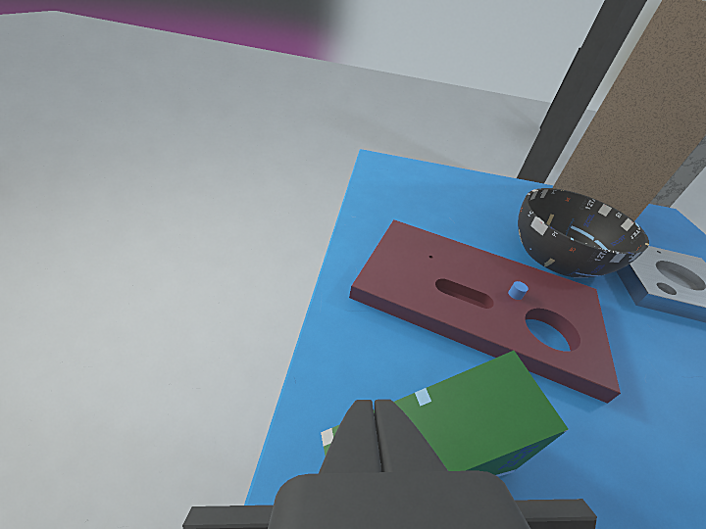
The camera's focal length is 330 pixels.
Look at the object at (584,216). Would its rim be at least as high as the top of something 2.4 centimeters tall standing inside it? yep
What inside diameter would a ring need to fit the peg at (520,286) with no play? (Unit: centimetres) 1.3 centimeters
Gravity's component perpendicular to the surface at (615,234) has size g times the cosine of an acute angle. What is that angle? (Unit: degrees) 75°
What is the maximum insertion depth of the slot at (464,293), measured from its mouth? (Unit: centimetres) 1.2 centimeters
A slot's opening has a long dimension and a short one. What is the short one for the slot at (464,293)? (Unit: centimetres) 2.0 centimeters
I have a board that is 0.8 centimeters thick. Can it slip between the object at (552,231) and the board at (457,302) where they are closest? yep
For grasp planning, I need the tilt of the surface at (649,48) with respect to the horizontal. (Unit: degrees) 90°
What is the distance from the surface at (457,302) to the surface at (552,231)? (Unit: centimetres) 13.4 centimeters
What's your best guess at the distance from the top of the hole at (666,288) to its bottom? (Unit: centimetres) 0.5 centimeters
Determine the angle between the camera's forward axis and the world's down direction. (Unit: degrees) 49°
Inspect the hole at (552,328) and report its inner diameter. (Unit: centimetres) 4.5 centimeters
